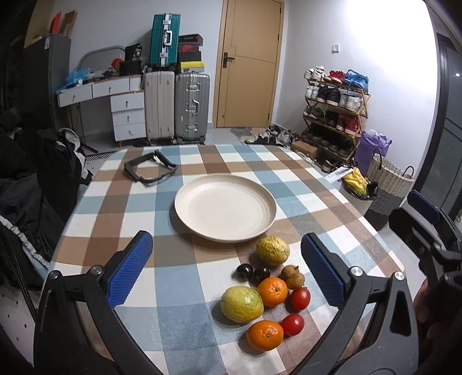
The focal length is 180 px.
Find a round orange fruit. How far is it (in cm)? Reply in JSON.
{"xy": [273, 290], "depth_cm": 19.0}
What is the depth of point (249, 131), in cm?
248.3
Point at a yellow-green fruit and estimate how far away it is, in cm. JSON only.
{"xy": [241, 303], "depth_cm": 16.5}
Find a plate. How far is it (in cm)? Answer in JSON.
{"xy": [223, 207], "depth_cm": 36.8}
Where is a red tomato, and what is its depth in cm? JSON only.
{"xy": [300, 297], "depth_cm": 18.5}
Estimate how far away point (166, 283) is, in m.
0.215
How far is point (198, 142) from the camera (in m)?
1.914
